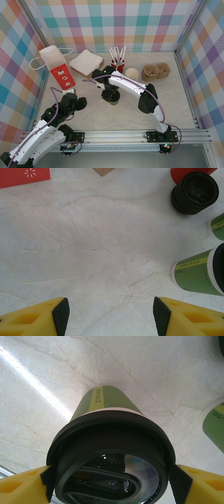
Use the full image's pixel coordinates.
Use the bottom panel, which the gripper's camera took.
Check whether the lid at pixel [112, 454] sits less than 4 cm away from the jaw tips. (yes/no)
Yes.
